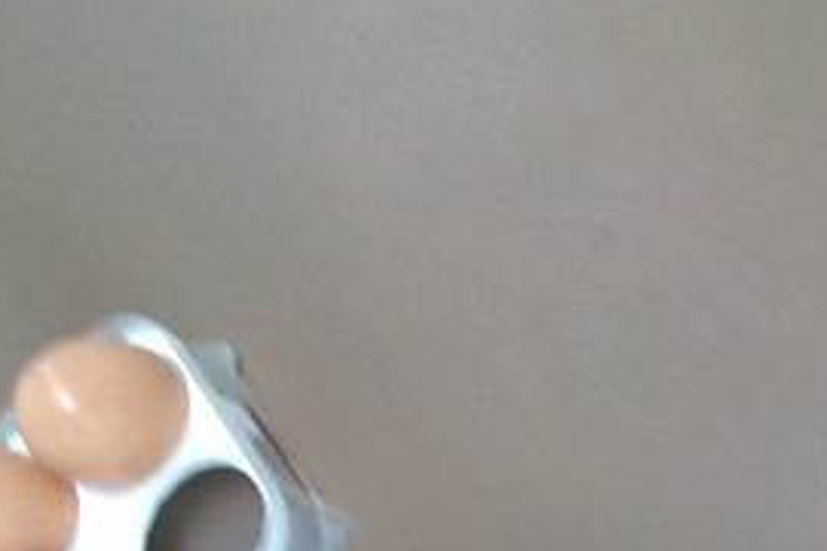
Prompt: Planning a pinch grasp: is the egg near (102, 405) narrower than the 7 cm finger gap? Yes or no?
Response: yes

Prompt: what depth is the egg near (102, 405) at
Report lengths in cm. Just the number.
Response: 31.3

